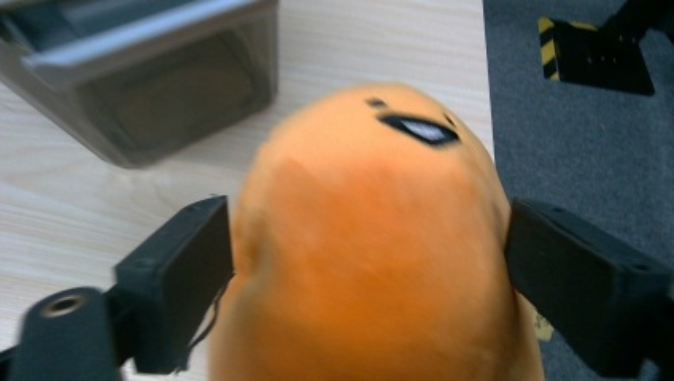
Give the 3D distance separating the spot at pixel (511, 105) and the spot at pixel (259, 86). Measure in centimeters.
107.9 cm
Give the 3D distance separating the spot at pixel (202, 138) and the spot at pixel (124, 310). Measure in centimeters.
18.7 cm
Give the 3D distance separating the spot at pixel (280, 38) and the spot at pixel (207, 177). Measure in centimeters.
13.9 cm
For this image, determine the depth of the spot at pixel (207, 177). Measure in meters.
0.218 m
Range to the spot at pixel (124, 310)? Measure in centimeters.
6.1 cm
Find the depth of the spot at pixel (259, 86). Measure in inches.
8.6 in
